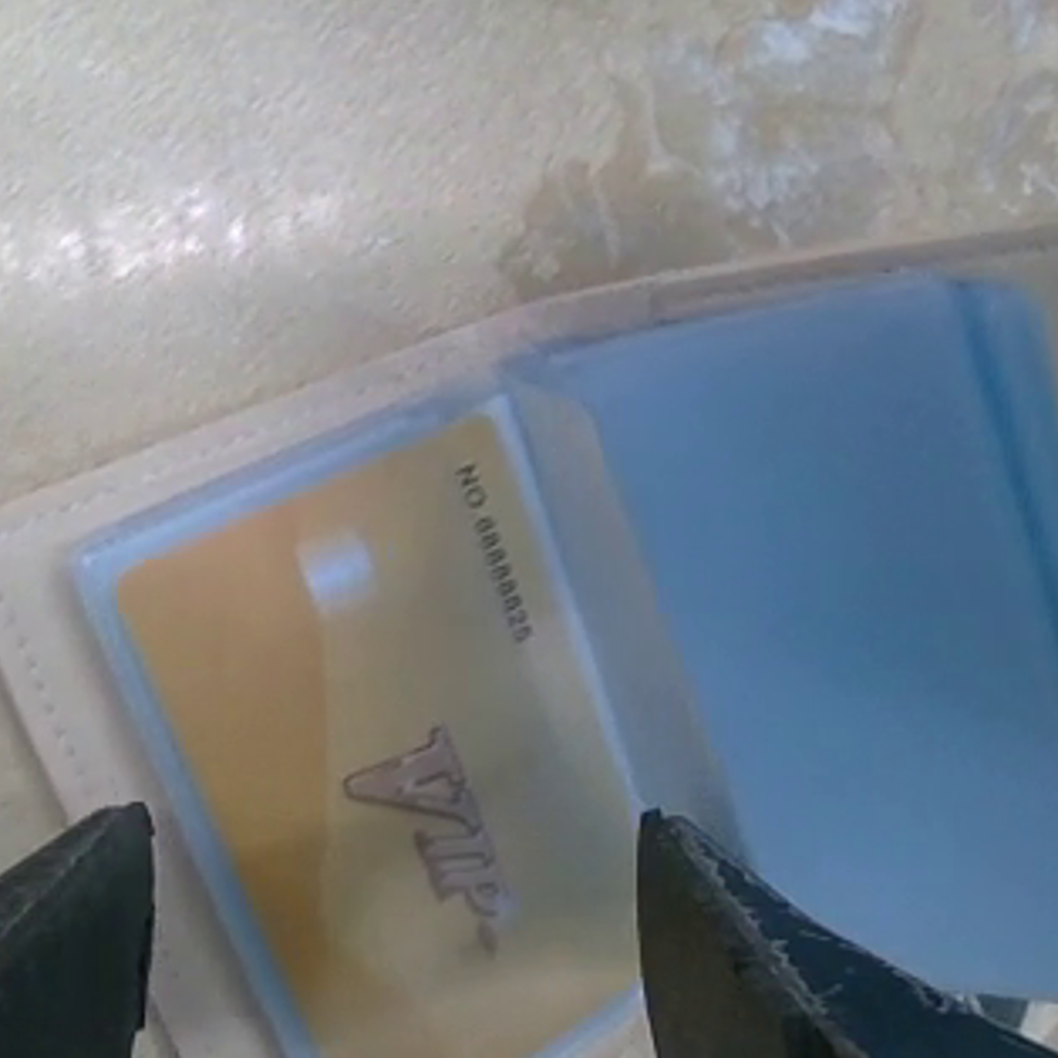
<question>Does the tan credit card surpass 100 millimeters in width?</question>
<answer>nope</answer>
